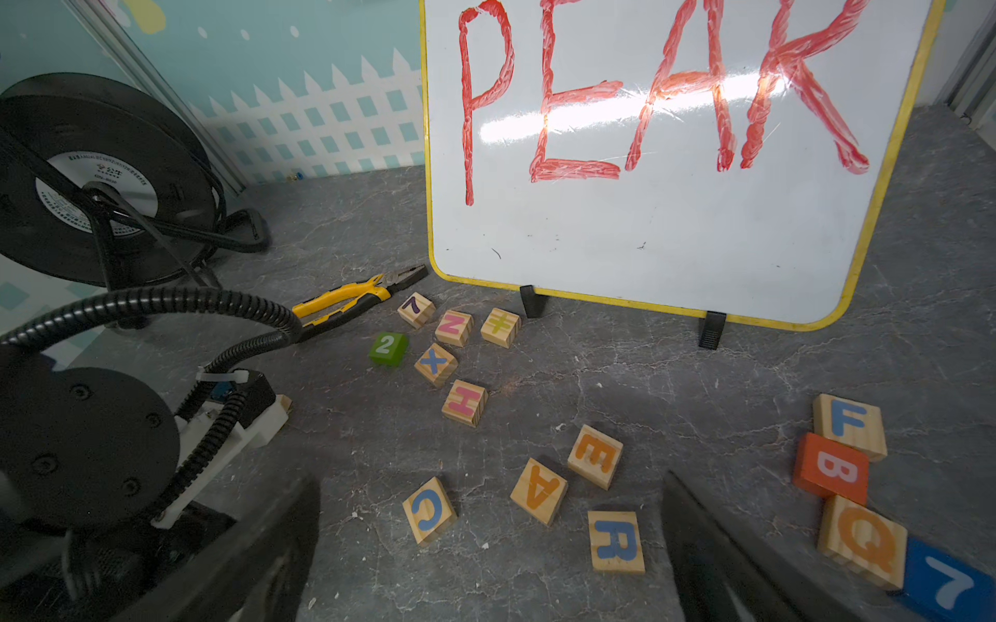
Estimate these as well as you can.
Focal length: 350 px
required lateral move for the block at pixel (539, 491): Right.
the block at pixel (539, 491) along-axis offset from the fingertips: 0.10 meters.
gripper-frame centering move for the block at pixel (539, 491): 0.03 meters right, 0.13 meters down.
